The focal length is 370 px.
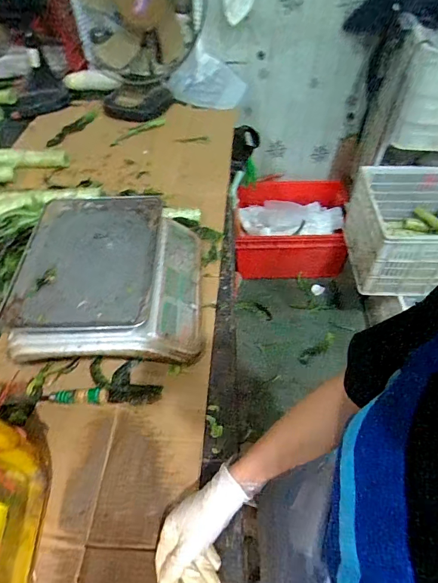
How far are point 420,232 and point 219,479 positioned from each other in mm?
1100

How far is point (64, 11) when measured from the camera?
0.985 metres

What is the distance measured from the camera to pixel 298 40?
3.328 feet

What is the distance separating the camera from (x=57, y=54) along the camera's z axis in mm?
1101

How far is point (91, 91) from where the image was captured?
3.891 ft

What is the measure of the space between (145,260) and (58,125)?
633mm

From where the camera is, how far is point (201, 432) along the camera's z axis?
1.929 feet

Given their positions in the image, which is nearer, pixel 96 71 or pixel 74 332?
pixel 74 332

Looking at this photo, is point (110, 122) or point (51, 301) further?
point (110, 122)

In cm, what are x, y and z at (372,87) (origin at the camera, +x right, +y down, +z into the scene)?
(45.9, -60.7, 111.7)

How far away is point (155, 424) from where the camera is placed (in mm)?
600

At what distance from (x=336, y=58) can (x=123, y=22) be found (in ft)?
1.872

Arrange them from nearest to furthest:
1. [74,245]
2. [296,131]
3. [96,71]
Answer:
[74,245], [96,71], [296,131]

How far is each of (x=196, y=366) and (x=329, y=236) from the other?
95.4cm

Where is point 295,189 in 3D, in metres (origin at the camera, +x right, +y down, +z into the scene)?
(0.333, -0.440, 1.618)

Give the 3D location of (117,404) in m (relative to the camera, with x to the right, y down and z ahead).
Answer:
(-0.170, 0.191, 0.622)

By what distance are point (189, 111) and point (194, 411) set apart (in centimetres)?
89.4

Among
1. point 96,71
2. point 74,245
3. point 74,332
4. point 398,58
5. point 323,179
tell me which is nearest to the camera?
point 74,332

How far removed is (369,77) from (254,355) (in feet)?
3.337

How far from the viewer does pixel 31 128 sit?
1.027 metres

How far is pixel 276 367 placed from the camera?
4.812ft

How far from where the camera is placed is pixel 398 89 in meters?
1.087

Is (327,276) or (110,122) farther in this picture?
(327,276)
